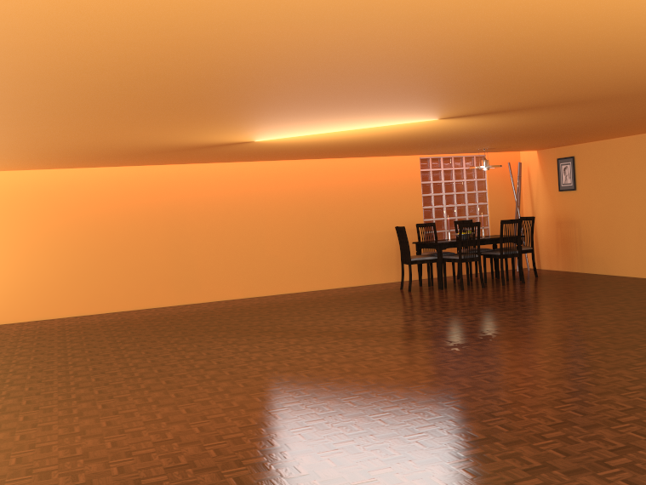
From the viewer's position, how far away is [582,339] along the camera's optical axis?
17.8ft

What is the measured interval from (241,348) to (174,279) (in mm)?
3578

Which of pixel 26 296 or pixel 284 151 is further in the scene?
pixel 26 296

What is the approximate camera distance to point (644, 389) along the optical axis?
3.94 metres

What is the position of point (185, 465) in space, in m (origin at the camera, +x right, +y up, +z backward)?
(-0.59, -0.97, -3.33)

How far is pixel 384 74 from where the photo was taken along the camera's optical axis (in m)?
3.71

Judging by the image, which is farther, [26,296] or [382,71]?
[26,296]

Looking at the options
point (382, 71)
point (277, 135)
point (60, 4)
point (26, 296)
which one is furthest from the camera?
point (26, 296)

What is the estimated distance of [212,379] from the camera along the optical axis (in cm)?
504

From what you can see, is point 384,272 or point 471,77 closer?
point 471,77

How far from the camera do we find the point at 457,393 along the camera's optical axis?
164 inches

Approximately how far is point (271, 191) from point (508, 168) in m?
3.62

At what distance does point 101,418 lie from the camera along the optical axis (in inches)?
167

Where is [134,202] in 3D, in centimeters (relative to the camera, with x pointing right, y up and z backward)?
(-228, 48, -930)

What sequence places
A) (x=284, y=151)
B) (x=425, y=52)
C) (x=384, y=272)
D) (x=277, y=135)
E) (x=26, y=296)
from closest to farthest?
(x=425, y=52) < (x=277, y=135) < (x=284, y=151) < (x=26, y=296) < (x=384, y=272)

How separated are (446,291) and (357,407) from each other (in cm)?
506

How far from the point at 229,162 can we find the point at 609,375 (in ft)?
19.3

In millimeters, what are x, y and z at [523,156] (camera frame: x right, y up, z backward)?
(2962, 1267, -11016)

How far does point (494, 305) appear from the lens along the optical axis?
7.51 m

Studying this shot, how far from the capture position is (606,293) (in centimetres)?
778

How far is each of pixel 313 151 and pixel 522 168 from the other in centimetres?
408

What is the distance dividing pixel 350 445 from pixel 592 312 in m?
3.91

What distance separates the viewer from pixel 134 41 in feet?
9.00
